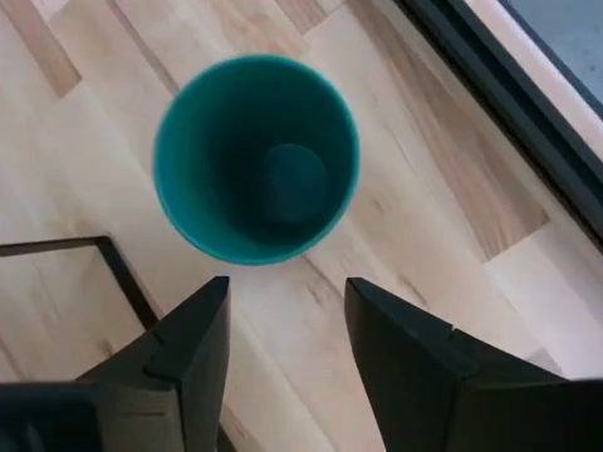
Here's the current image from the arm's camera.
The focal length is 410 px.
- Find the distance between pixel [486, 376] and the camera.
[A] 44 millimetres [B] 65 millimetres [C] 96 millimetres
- B
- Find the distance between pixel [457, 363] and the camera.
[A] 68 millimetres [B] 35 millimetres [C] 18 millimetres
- A
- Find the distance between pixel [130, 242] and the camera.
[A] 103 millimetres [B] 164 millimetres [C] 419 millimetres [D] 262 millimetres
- D
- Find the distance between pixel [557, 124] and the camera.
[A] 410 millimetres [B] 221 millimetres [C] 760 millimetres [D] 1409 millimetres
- B
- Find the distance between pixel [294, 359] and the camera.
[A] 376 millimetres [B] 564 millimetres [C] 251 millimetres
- C
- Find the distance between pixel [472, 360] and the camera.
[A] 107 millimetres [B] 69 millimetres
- B
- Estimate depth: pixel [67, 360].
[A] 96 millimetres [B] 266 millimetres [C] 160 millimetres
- B
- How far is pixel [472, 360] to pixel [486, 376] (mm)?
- 4 millimetres.
